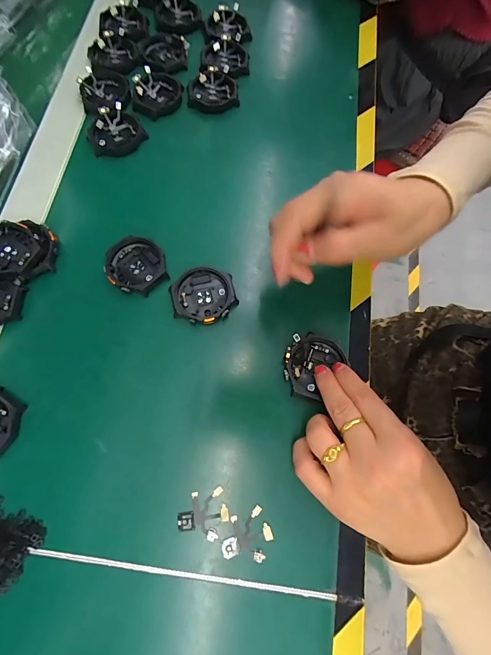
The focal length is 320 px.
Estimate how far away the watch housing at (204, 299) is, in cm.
26.4
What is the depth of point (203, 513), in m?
0.22
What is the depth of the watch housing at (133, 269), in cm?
27.2
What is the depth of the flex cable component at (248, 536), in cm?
21.7
